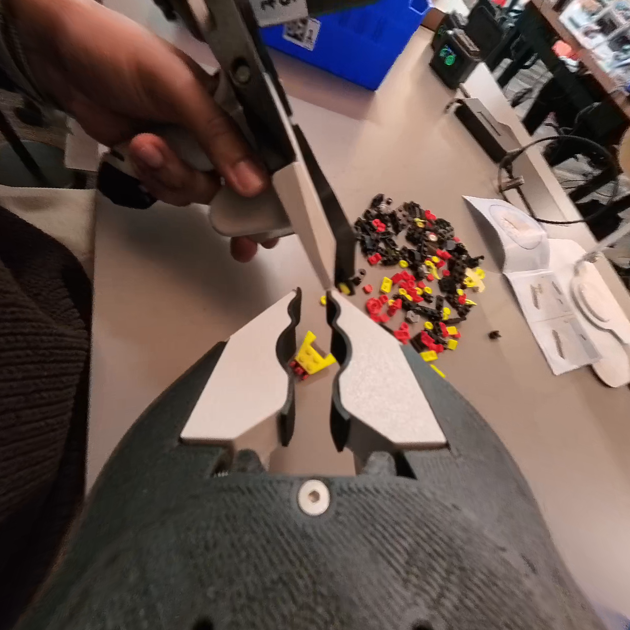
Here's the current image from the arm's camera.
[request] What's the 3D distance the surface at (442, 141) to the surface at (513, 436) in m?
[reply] 0.433
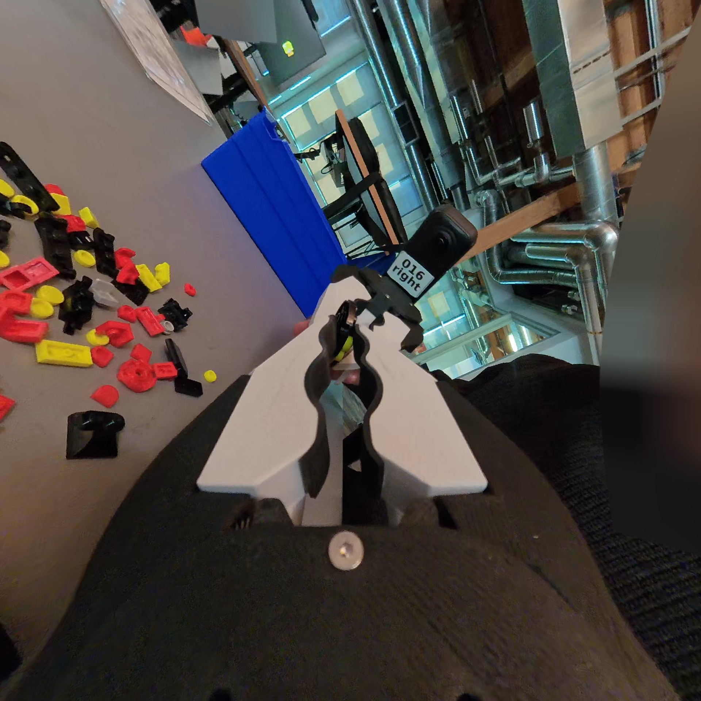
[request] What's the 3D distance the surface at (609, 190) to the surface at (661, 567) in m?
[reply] 3.042
